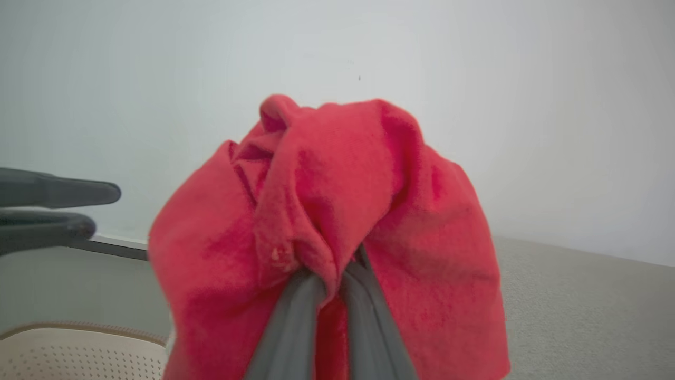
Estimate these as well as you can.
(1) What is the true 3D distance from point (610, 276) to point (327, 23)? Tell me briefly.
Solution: The 3D distance between point (610, 276) and point (327, 23) comes to 70.5 cm.
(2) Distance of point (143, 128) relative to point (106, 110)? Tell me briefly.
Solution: The distance of point (106, 110) from point (143, 128) is about 8.6 cm.
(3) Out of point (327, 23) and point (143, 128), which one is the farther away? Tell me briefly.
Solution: Between point (327, 23) and point (143, 128), the object deeper in the scene is point (143, 128).
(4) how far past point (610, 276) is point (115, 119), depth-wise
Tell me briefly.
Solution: The depth gap between point (610, 276) and the farther point (115, 119) is 13.7 cm.
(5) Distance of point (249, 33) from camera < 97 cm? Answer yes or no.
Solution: Yes.
